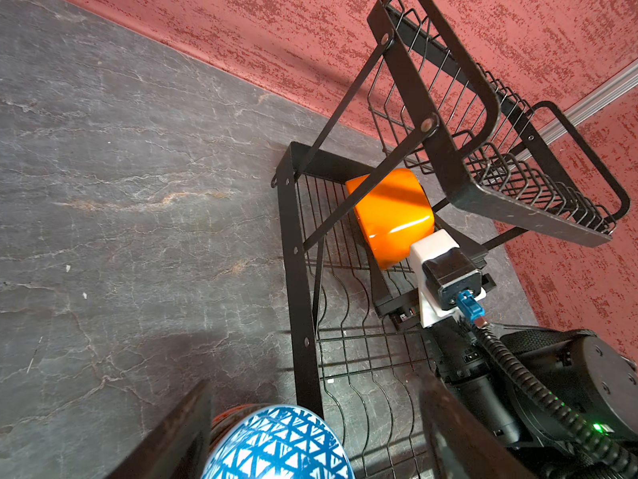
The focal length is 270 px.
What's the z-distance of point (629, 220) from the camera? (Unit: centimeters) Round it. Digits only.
58
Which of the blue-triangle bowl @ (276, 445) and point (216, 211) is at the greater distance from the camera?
point (216, 211)
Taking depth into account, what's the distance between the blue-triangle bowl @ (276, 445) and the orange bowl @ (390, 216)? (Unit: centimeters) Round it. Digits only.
22
